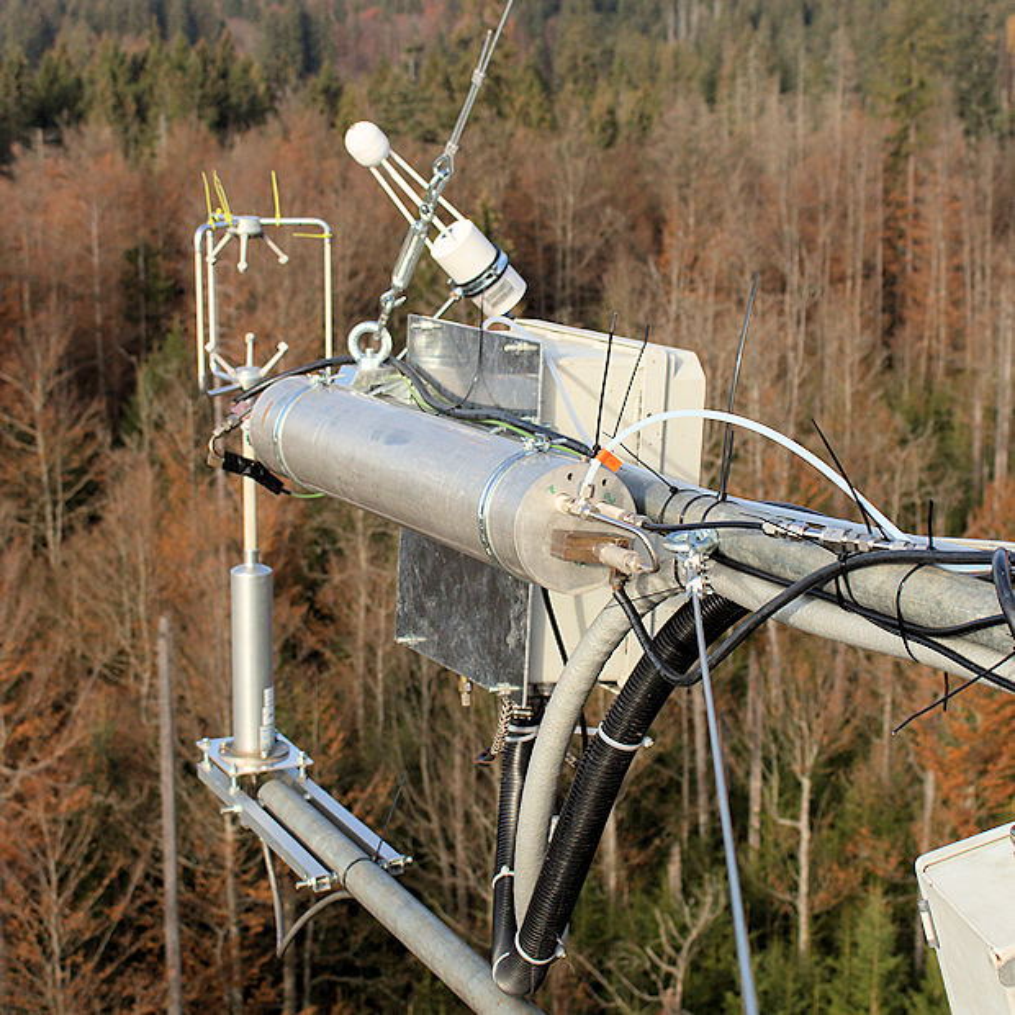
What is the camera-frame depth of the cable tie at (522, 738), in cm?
362.5
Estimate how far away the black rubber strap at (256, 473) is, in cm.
424.2
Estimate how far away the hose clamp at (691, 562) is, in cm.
249.6
